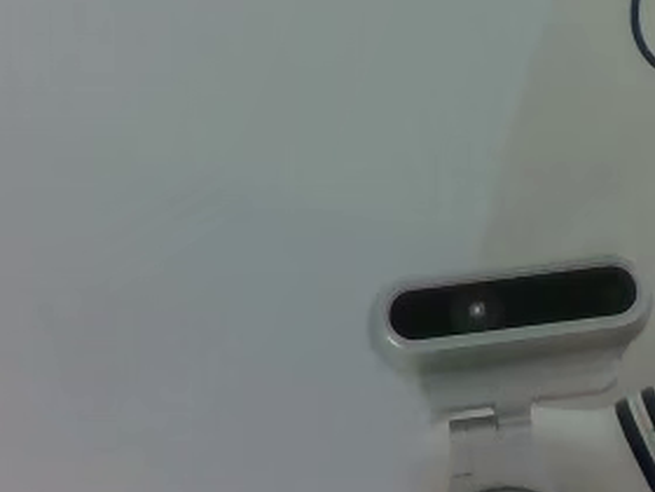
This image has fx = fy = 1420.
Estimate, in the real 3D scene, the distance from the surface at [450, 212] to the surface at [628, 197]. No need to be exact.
That's roughly 42 in.
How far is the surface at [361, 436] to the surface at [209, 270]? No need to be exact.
Looks like 5 in.
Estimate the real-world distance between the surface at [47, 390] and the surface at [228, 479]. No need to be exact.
The distance is about 4 in.
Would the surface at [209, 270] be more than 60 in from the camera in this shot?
No.
